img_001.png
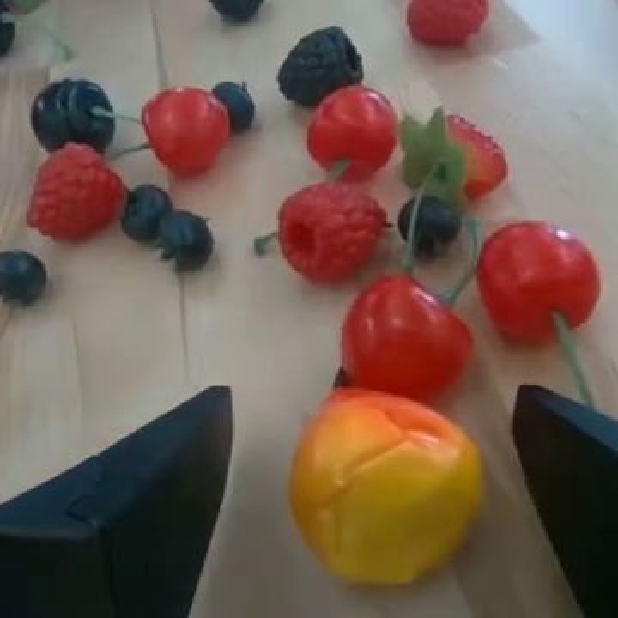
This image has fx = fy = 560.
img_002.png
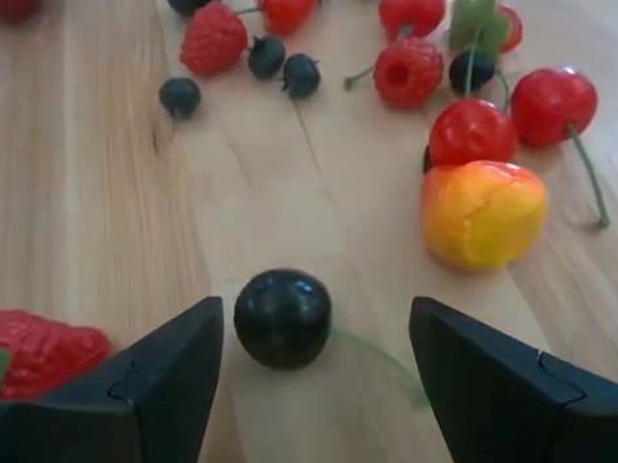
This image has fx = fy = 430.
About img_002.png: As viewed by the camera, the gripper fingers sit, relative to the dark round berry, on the right.
